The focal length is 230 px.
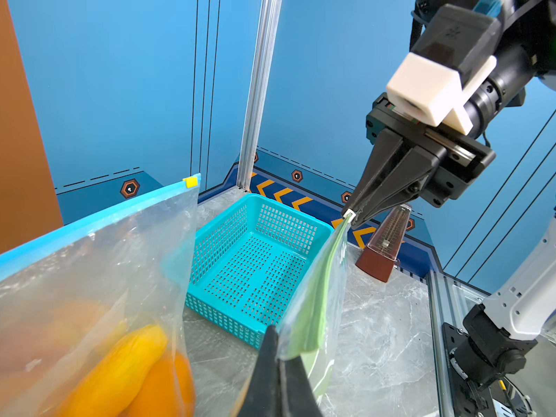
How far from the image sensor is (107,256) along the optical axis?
186 millimetres

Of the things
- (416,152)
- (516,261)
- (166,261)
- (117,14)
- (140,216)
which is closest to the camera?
(416,152)

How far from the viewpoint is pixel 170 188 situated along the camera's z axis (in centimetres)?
23.9

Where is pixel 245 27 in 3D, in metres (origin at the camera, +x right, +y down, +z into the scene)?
(-0.095, -0.491, 0.668)

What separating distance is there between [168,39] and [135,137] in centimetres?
20.7

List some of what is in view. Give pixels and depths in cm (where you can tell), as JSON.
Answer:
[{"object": "metronome", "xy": [385, 245], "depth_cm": 63.7}, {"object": "clear bag", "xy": [80, 260]}]

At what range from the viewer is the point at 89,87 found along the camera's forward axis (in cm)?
40.3

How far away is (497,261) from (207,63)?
0.952 meters

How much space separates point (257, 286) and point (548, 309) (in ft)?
1.637

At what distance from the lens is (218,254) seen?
0.556 meters

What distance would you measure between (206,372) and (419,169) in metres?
0.406

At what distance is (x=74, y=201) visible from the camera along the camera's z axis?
1.493ft

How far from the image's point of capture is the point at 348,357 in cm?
45.2

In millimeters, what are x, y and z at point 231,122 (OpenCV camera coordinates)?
(-157, -271, 782)

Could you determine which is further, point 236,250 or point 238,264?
point 236,250

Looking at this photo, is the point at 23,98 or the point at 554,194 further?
the point at 554,194

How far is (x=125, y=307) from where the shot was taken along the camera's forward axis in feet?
0.796

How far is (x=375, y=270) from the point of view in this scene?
65.3cm
